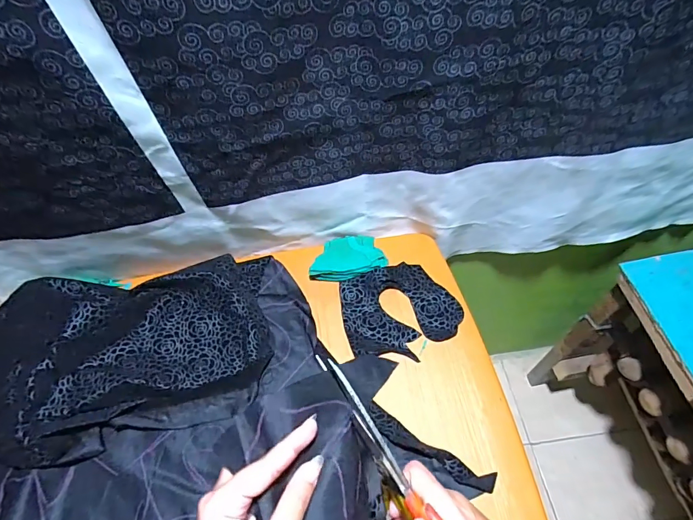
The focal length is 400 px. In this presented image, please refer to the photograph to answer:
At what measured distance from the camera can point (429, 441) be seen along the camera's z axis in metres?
0.494

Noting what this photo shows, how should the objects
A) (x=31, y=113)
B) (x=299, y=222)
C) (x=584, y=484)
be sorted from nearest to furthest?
(x=31, y=113) → (x=299, y=222) → (x=584, y=484)

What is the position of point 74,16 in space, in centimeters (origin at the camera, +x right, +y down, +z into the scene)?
(-21.9, -19.6, 32.2)

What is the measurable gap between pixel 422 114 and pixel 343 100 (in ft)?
0.312

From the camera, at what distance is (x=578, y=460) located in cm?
107.9

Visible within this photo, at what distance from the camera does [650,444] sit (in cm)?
91.8

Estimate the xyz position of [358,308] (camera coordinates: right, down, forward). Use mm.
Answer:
(18, 72, 596)

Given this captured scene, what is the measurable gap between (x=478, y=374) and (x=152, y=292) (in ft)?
1.555

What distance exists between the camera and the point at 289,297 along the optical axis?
60.5 centimetres

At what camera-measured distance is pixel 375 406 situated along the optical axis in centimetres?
51.3

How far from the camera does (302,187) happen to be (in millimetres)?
544

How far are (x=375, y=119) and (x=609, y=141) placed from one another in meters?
0.312

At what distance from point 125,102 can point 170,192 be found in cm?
13.4

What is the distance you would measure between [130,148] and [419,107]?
0.325 meters

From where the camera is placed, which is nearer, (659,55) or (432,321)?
(659,55)

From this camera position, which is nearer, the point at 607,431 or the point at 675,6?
the point at 675,6

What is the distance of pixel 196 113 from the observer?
0.414 metres

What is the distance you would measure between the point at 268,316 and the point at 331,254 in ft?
0.442

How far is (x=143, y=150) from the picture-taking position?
17.33 inches

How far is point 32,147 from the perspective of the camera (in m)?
0.412

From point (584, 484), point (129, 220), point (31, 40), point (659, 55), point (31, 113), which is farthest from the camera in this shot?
point (584, 484)

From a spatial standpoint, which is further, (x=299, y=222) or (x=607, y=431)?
(x=607, y=431)

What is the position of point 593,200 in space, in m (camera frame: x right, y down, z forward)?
(0.388, -0.093, 0.629)
